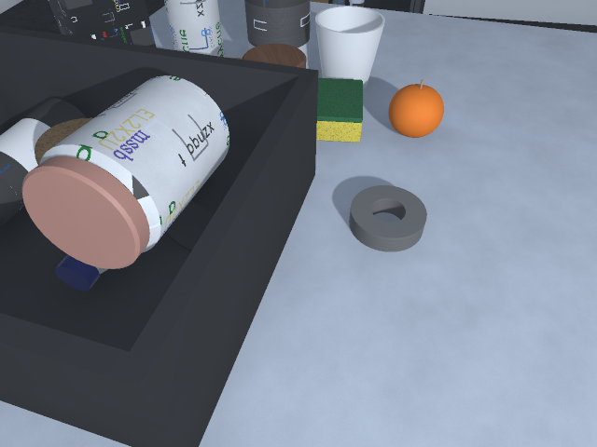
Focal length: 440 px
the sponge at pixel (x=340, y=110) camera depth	50 cm
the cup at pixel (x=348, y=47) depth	54 cm
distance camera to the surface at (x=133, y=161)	26 cm
